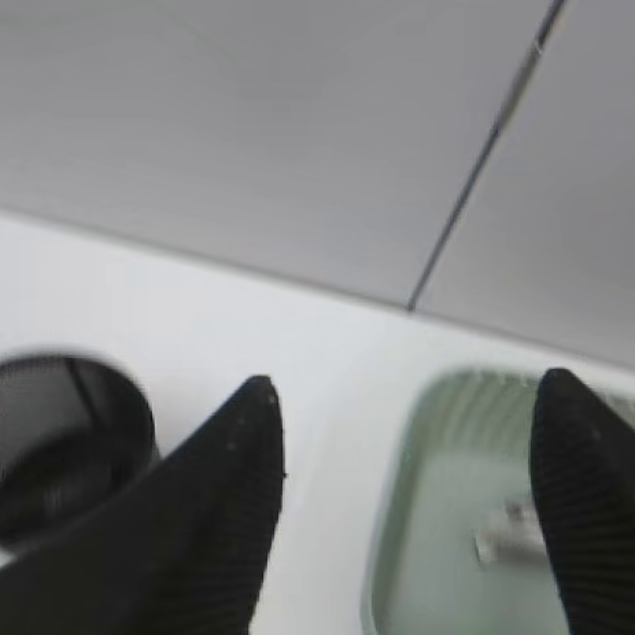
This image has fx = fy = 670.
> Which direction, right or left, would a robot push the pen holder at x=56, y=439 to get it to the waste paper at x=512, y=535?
Right
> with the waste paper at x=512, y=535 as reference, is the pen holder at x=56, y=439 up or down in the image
Up
